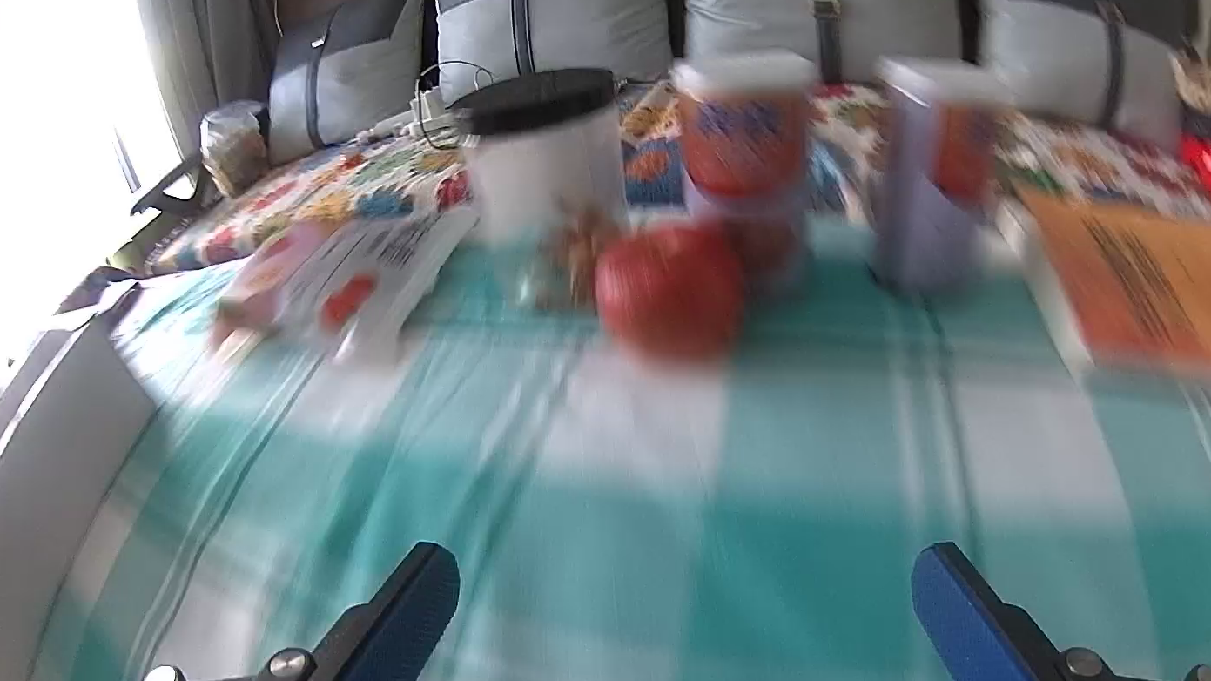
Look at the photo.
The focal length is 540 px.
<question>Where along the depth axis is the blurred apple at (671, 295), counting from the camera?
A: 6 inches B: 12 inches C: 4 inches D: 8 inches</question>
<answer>D</answer>
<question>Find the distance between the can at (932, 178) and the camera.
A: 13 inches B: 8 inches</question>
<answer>B</answer>
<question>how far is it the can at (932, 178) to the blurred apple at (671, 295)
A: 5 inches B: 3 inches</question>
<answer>A</answer>
